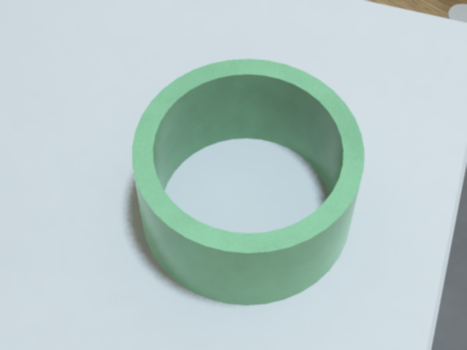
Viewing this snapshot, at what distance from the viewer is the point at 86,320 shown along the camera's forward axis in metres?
0.366

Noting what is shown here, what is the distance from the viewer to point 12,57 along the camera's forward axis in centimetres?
44.0

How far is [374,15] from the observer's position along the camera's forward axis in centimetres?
45.5

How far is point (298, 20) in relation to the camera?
45.3cm

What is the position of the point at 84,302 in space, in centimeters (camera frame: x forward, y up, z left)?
(37.0, -5.3, 6.2)

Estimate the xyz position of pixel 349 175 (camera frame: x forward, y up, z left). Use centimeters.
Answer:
(34.7, 0.0, -4.6)

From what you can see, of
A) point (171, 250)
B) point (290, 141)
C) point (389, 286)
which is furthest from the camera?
point (290, 141)

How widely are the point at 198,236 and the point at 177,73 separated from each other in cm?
12.7

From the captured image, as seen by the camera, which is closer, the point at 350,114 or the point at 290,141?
the point at 350,114

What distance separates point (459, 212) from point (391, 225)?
108.1cm

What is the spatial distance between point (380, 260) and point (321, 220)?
5.7 centimetres

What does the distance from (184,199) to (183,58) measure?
8.1 cm

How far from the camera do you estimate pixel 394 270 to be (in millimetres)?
378

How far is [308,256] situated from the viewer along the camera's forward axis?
0.345 m

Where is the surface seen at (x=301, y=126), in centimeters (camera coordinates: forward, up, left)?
(39.1, 2.1, -3.0)

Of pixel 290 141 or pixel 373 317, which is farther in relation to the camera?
pixel 290 141

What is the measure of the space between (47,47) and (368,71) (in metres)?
0.160

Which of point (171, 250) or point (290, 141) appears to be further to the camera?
point (290, 141)

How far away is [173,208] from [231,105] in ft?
0.235

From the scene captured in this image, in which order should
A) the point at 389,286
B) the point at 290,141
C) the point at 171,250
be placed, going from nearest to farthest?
the point at 171,250 < the point at 389,286 < the point at 290,141

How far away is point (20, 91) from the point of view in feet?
1.406

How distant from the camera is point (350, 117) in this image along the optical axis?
362 millimetres

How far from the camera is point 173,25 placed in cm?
45.1
